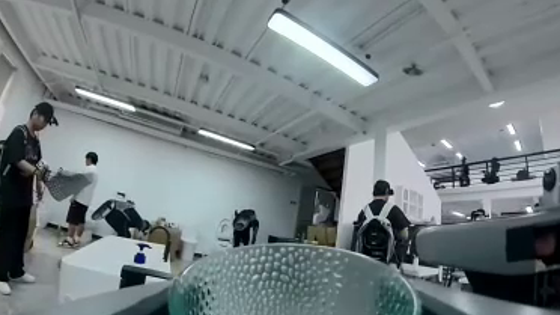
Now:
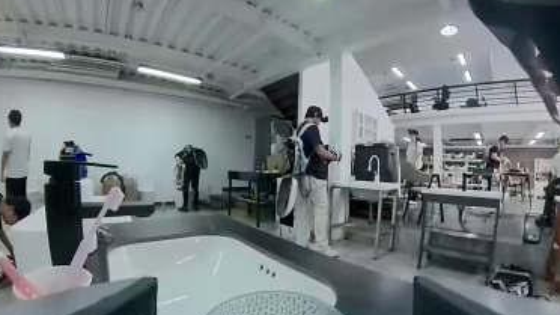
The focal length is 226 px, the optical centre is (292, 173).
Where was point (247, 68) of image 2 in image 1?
[297, 140]
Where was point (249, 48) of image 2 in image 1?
[300, 123]
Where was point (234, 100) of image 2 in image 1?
[283, 167]
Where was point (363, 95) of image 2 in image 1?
[408, 172]
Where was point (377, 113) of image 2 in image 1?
[422, 189]
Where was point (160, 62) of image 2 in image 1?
[219, 127]
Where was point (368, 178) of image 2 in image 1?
[407, 261]
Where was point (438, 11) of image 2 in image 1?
[479, 93]
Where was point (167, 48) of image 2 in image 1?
[227, 117]
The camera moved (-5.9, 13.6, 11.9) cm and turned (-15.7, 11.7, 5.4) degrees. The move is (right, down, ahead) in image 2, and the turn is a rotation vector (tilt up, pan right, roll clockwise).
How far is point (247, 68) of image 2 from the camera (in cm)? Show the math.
In image 1: (297, 140)
Lens distortion: too large to triangulate
Depth ≈ 416.7 cm
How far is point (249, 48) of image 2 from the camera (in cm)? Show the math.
In image 1: (300, 123)
Lens distortion: too large to triangulate
Depth ≈ 340.3 cm
